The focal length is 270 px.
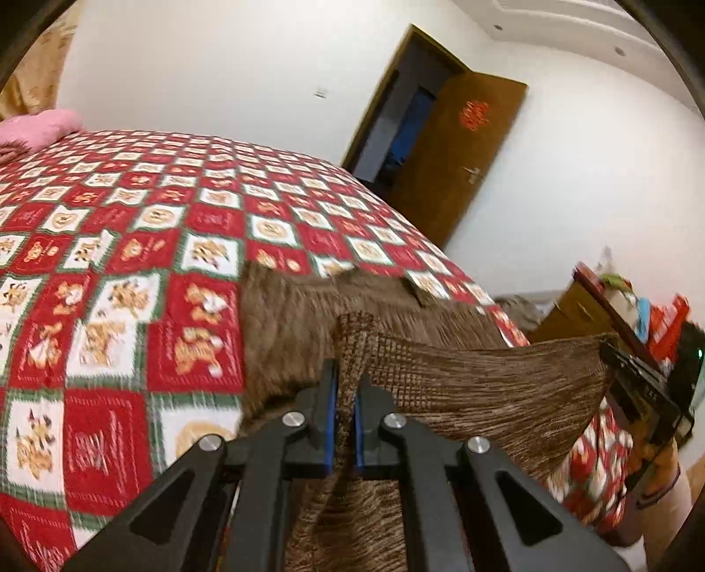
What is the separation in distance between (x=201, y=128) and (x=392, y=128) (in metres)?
2.976

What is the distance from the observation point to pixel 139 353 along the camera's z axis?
17.2cm

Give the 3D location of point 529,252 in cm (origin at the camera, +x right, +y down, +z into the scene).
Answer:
(128.7, -32.6, 154.7)

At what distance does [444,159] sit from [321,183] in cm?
185.1

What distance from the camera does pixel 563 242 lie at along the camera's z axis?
1.312 metres

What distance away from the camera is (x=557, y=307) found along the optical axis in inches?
37.31

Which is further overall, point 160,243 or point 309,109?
point 309,109

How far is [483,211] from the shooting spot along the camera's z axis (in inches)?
73.83

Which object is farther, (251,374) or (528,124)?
(528,124)

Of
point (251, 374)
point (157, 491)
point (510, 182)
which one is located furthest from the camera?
point (510, 182)

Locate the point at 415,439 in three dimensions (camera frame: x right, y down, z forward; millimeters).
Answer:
(19, 39, 66)

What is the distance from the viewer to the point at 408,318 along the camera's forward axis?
0.339 meters

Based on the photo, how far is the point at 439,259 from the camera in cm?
62.4

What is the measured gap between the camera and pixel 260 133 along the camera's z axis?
1.663 m

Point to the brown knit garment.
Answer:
(441,387)

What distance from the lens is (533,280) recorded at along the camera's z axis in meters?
1.520

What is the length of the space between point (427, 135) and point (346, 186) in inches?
77.80

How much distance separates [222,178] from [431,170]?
2.186 m
